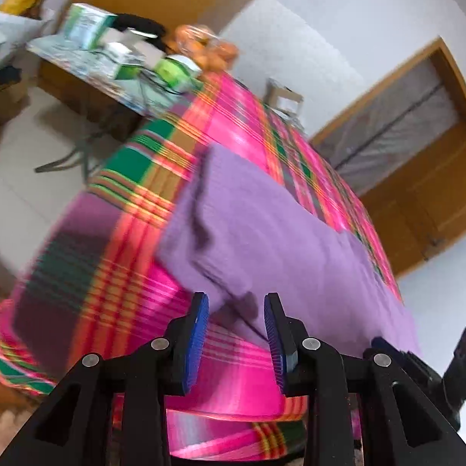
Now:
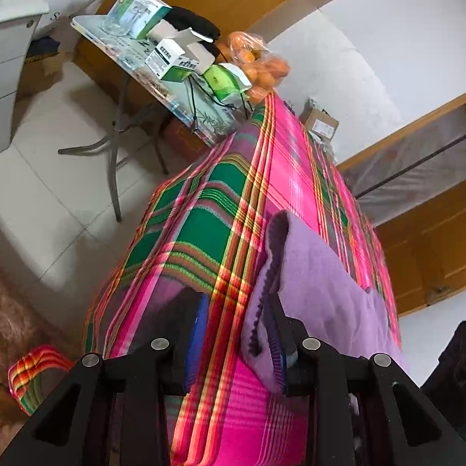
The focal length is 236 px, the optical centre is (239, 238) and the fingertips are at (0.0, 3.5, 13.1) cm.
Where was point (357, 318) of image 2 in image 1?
[325, 253]
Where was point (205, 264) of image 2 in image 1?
[122, 183]
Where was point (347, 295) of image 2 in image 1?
[308, 230]
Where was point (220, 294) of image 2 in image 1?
[141, 209]
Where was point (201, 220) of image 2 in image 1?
[124, 155]
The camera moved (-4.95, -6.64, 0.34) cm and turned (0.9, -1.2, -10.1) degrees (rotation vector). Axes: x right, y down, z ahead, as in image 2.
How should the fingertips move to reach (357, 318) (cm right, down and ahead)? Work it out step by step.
Same point in image 1: (325, 253)
Lens distortion: too large to triangulate
Depth by eye ~ 27.0 cm
Right of the camera ~ 15.5 cm
Down from the camera ~ 10.5 cm
From the fingertips = (right, down, depth) - fingertips = (15.5, 10.5, 27.0) - (0.0, 3.5, 13.1) = (15.5, 7.0, 13.9) cm
Would closing now pinch that exact spot? no
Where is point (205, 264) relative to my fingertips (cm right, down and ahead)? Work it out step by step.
Same point in image 1: (122, 183)
Lens distortion: too large to triangulate
Depth by eye ~ 14.9 cm
Right of the camera = (x - centre x) * depth / focal length = (205 - 239) * 14.9 / 236 = -2.1 cm
Down from the camera = (y - centre y) * depth / focal length = (264 - 238) * 14.9 / 236 = 1.6 cm
From the fingertips = (right, down, depth) - fingertips = (-2.1, 1.6, 14.9) - (0.0, 3.5, 13.1) = (-2.1, -1.9, 1.8) cm
Would closing now pinch that exact spot? no
